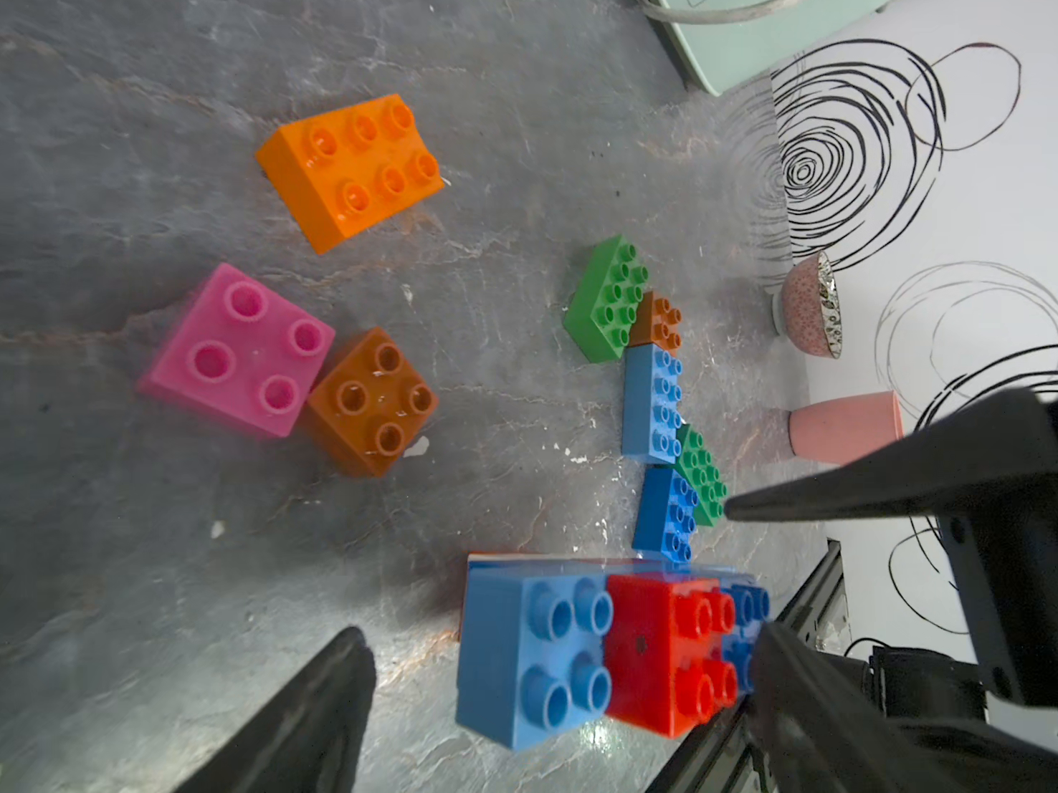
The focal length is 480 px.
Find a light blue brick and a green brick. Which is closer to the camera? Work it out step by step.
Light blue brick: at (533, 680), depth ≈ 10.5 cm
Green brick: at (600, 316), depth ≈ 24.6 cm
Depths: 10.5 < 24.6
Closer: light blue brick
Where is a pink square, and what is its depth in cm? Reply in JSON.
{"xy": [237, 361], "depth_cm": 11.9}
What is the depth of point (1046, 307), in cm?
55.8
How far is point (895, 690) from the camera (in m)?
0.373
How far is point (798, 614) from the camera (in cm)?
50.5
